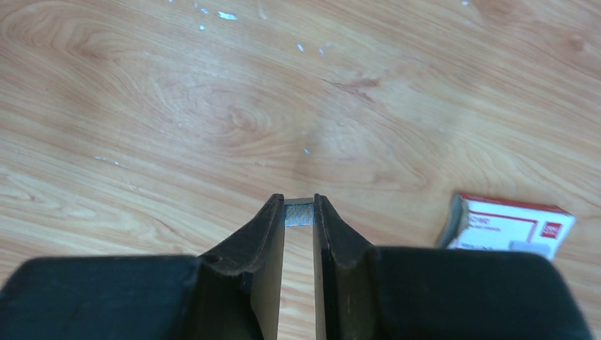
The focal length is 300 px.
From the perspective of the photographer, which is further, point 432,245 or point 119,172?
point 432,245

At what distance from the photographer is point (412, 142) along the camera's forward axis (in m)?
0.17

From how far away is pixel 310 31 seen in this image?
0.15 m

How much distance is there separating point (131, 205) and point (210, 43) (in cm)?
10.3

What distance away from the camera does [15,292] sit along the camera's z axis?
0.105 feet

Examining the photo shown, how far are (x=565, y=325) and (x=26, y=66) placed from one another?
21.3 centimetres

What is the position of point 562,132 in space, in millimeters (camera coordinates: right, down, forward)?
(149, -20, 169)

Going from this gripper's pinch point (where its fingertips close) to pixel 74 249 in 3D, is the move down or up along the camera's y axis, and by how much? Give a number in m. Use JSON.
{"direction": "down", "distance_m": 0.033}

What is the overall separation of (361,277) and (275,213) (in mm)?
77

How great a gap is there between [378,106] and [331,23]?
4.9 cm

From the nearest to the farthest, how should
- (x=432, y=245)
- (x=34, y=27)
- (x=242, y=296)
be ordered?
(x=242, y=296), (x=34, y=27), (x=432, y=245)

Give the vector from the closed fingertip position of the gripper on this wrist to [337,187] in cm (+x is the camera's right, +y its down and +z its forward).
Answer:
(2.9, -0.7, 2.8)

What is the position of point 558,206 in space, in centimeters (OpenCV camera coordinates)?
(16.1, 2.3, 18.5)

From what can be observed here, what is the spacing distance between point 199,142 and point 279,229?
0.08m

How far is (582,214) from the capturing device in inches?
7.37

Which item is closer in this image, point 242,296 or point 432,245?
point 242,296

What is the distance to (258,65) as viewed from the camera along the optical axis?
15.4 centimetres

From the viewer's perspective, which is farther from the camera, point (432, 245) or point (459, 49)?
point (432, 245)

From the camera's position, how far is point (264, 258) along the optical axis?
7.5 cm

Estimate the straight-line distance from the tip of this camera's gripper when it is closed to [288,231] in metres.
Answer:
0.04

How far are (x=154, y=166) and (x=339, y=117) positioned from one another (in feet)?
0.35

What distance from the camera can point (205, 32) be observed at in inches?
5.84

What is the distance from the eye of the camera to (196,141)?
0.17 meters

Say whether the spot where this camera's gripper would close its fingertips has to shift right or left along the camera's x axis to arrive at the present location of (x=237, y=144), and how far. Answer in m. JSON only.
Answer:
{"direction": "left", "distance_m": 0.027}

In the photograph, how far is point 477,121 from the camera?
0.17 m

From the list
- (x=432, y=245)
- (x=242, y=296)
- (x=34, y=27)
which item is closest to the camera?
(x=242, y=296)

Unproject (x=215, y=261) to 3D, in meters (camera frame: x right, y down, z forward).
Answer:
(-0.019, 0.022, 0.071)
